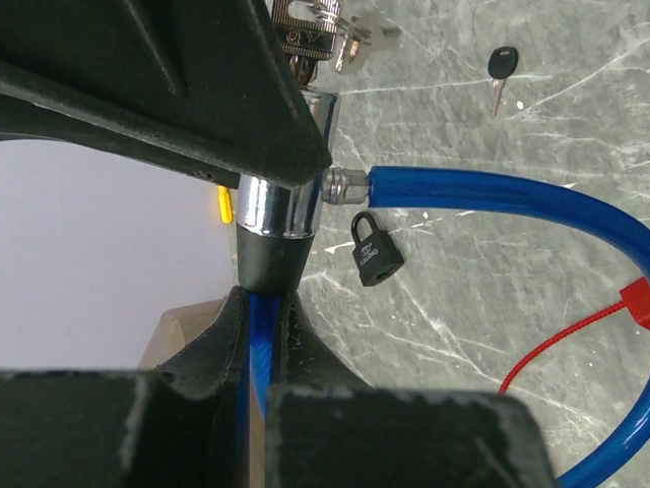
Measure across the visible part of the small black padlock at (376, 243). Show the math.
Physical span ≈ 5.0 cm
Edges: (354, 255), (390, 237)
Span in the image = sqrt((390 - 354)^2 + (255 - 237)^2) = 40 px
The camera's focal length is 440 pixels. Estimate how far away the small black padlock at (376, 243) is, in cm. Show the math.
Depth = focal length * physical span / span in the image = 440 * 5.0 / 40 = 55.0 cm
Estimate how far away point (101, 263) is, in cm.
71.0
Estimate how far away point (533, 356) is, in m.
0.392
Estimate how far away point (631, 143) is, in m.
0.335
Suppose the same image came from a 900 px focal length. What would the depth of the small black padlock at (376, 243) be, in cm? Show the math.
Depth = focal length * physical span / span in the image = 900 * 5.0 / 40 = 112.5 cm
